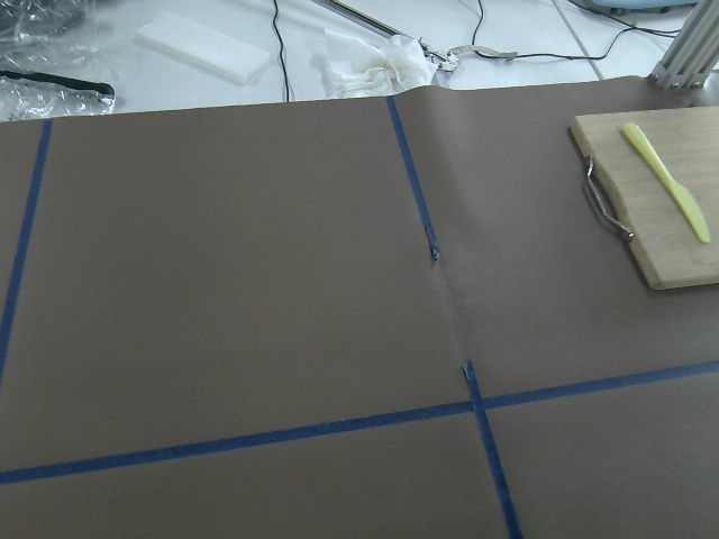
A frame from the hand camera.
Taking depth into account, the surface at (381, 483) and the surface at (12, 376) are 13 in apart.
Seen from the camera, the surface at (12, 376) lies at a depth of 17 in.
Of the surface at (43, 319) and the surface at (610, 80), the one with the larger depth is the surface at (610, 80).
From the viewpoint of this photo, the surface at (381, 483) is 16 in away.
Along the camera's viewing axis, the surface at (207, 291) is 20 in out.
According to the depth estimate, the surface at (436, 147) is 24 in from the camera.
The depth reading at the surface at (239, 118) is 24 in.
